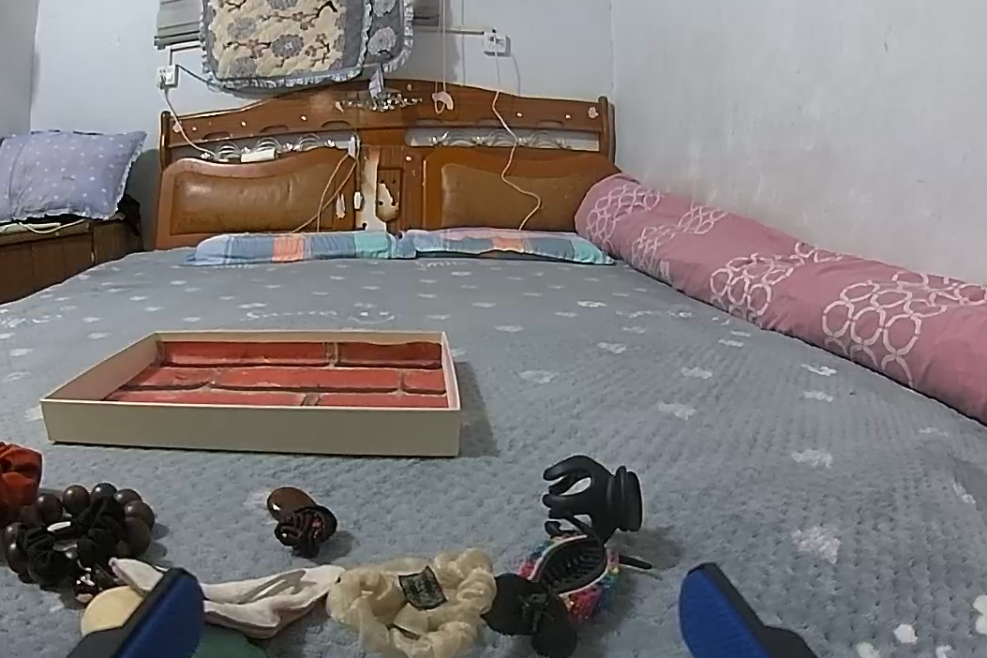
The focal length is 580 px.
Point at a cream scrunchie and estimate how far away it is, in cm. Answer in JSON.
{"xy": [366, 597], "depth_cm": 21.1}
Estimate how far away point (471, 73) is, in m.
2.010
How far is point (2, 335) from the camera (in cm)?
74.1
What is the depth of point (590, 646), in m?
0.210
